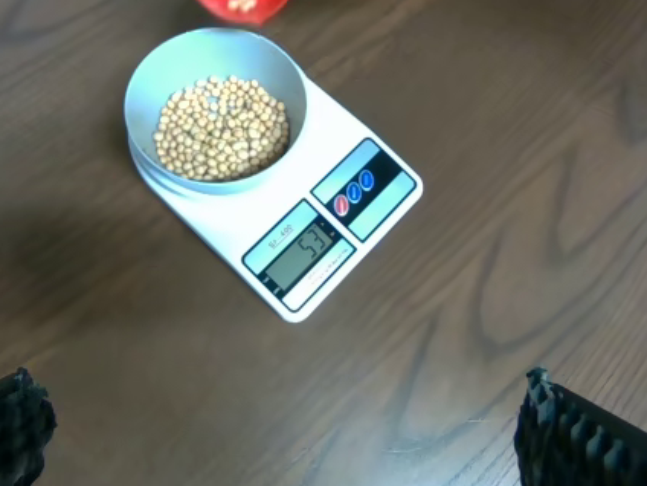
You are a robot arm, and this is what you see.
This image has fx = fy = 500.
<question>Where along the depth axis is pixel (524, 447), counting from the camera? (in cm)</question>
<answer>Its depth is about 9.9 centimetres.</answer>
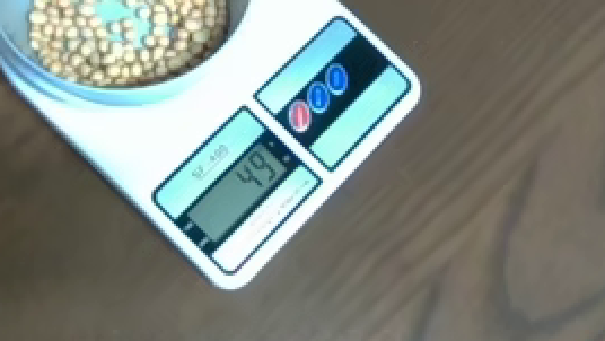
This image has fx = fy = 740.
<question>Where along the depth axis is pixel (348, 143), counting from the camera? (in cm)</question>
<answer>Its depth is about 37.9 centimetres.</answer>
